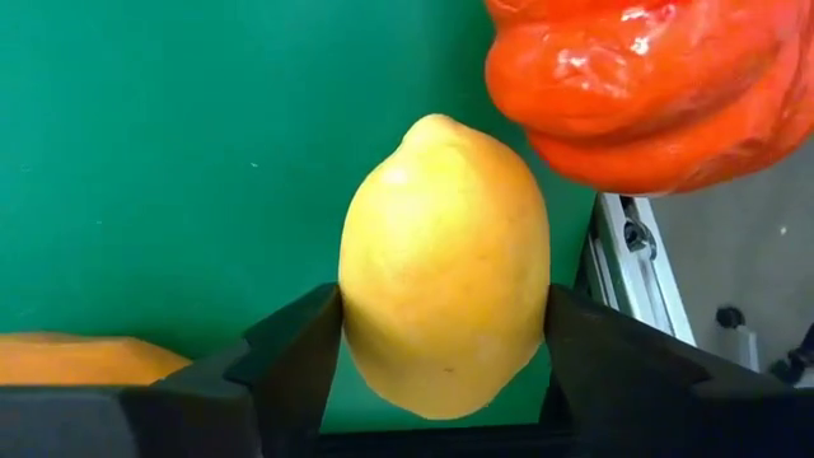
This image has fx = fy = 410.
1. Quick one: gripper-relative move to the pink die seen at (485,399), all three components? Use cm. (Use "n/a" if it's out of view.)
n/a
